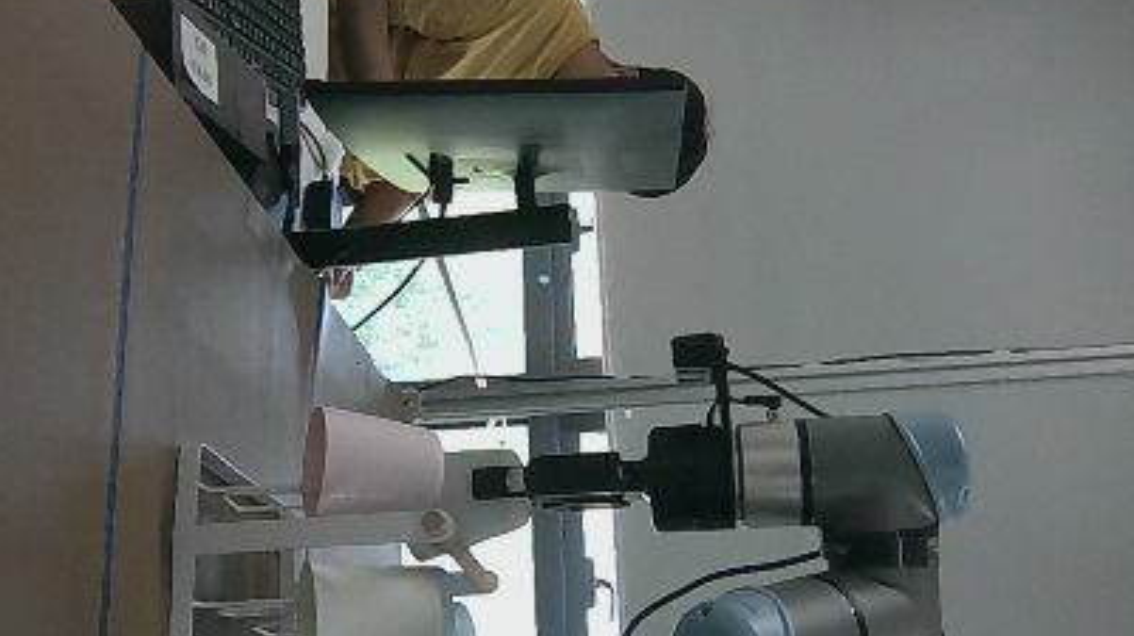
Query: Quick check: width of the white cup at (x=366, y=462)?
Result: Close to 0.062 metres.
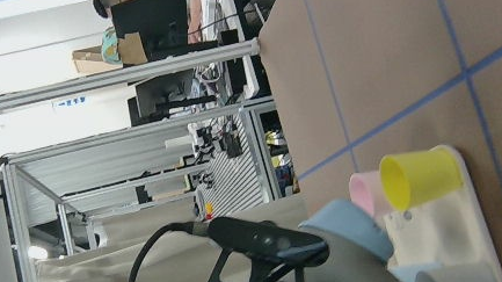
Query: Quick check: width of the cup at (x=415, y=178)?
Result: Close to 0.066 metres.
